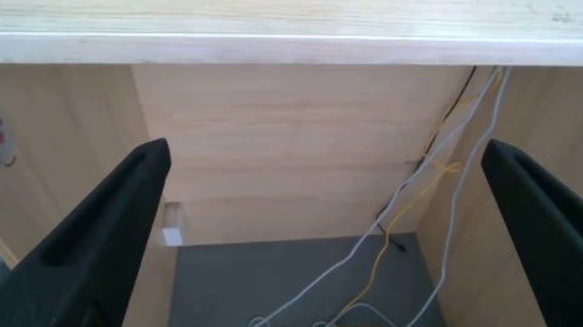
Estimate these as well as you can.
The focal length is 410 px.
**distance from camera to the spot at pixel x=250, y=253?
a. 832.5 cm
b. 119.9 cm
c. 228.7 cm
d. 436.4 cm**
b

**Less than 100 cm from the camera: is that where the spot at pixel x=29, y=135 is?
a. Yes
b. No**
a

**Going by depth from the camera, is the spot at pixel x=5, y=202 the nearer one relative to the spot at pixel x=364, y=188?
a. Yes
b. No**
a

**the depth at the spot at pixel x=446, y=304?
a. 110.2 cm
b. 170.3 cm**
a

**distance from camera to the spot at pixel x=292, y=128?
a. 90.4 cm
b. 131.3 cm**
a

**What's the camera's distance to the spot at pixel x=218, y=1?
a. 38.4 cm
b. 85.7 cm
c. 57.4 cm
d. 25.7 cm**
d

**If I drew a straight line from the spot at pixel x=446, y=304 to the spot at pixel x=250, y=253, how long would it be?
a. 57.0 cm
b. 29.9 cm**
a

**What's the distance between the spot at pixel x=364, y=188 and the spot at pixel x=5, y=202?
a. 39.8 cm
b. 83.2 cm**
b

